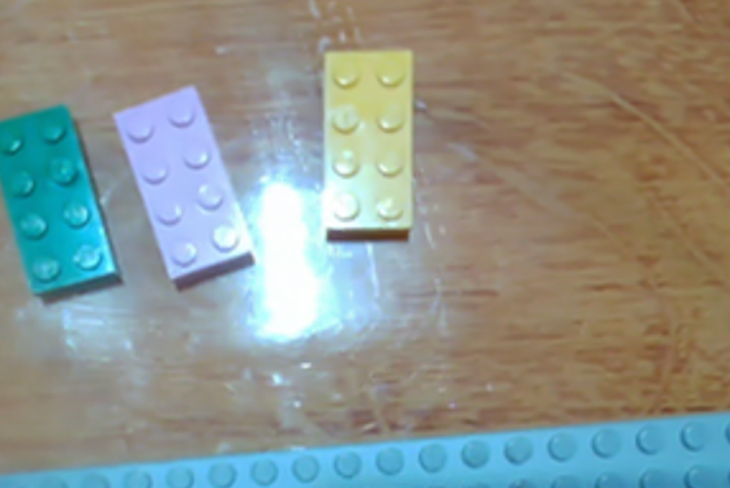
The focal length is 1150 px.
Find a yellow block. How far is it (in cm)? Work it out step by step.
Position in the image: (366, 75)
Edge pixels: (367, 52), (367, 233)
Size in the image = 233 − 52 = 181 px
Actual size ≈ 3.2 cm
Distance from the camera = focal length × actual size ÷ size in the image = 1150 × 3.2 ÷ 181 = 20.3 cm
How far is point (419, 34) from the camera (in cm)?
21.0
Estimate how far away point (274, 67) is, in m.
0.21
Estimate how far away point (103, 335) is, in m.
0.21
